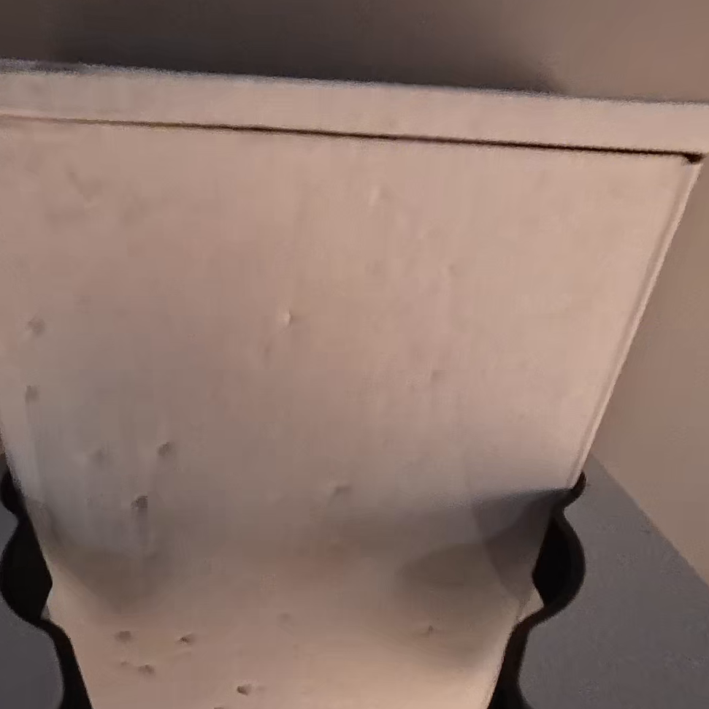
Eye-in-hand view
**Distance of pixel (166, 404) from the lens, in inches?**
3.8 in.

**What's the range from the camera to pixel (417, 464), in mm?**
104 mm.

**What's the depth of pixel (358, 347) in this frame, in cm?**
9.5 cm.

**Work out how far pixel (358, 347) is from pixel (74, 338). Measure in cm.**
4.4 cm.

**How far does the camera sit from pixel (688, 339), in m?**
0.158 m.

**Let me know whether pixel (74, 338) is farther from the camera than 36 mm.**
Yes.

